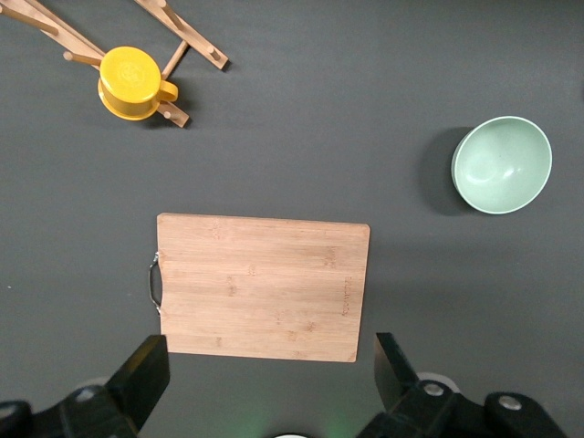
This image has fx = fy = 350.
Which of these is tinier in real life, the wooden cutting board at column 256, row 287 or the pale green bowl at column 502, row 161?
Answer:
The pale green bowl.
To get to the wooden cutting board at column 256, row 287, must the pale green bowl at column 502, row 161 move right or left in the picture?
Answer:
Left.
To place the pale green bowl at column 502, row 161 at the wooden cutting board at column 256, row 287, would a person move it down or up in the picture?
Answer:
Down.
